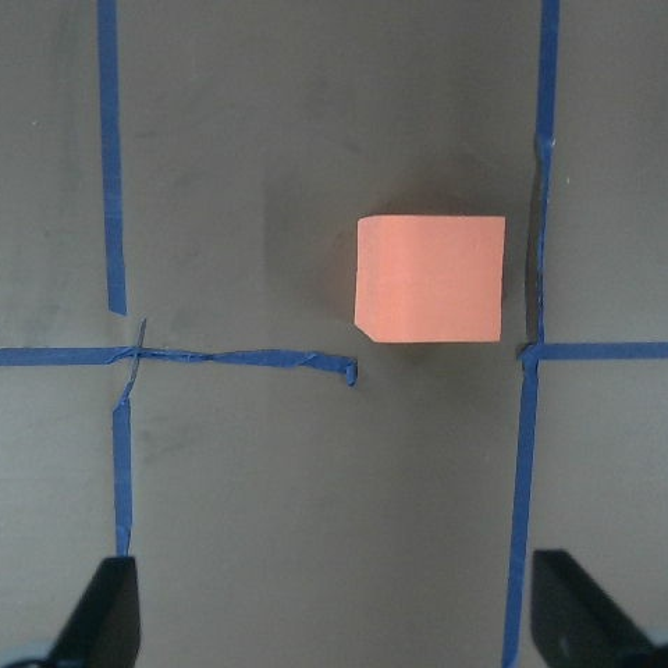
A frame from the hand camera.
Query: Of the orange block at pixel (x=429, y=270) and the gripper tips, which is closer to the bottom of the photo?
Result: the gripper tips
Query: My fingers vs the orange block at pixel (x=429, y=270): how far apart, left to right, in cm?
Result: 6 right
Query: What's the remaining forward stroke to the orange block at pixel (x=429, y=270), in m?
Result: 0.15
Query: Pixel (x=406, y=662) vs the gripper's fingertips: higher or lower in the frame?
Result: lower
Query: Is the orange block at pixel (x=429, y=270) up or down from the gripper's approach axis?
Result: up
